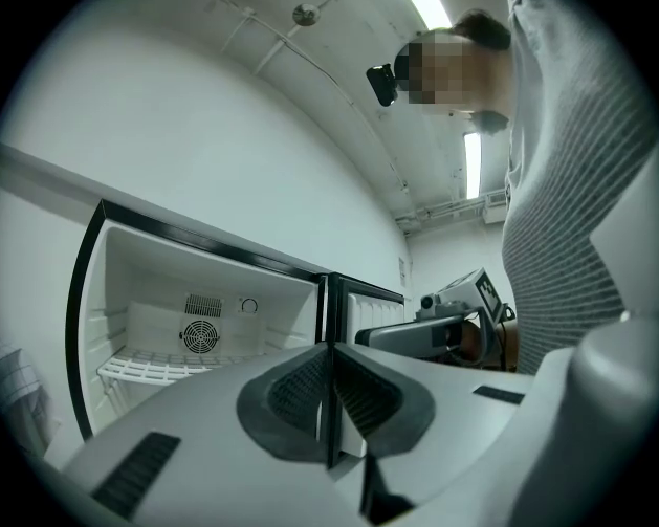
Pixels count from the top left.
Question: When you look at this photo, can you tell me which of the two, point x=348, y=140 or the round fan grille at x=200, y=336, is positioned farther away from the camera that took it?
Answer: point x=348, y=140

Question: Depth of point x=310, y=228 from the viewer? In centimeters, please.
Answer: I'd say 122.7cm.

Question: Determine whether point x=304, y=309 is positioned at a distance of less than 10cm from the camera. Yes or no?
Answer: no

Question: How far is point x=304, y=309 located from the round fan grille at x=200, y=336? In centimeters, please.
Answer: roughly 27.7cm

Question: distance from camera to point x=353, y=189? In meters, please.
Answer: Roughly 2.012m from the viewpoint.

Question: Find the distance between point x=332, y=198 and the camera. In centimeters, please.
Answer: Point x=332, y=198 sits about 155.8cm away.

